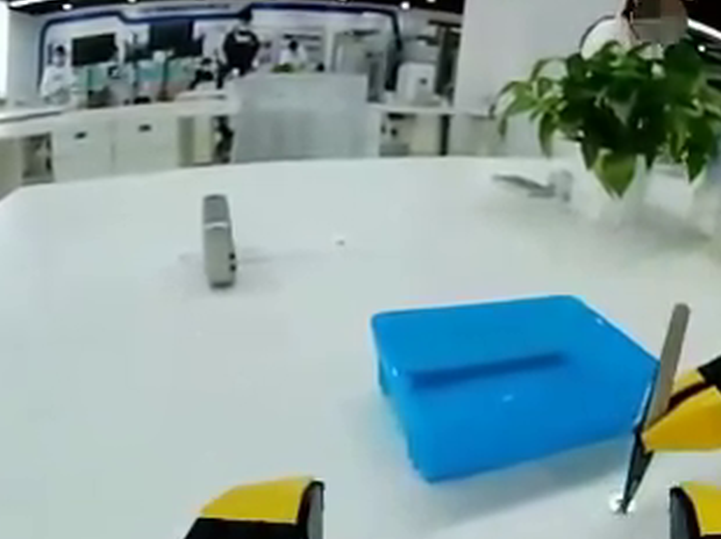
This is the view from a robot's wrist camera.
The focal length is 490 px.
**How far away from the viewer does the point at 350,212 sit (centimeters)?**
75.8 centimeters

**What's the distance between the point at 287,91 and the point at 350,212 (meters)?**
1.067 meters

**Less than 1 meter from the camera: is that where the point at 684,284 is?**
yes

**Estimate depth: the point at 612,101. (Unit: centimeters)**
60.8 centimeters

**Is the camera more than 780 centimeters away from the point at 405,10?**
no

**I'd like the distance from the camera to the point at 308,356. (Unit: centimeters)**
39.3 centimeters

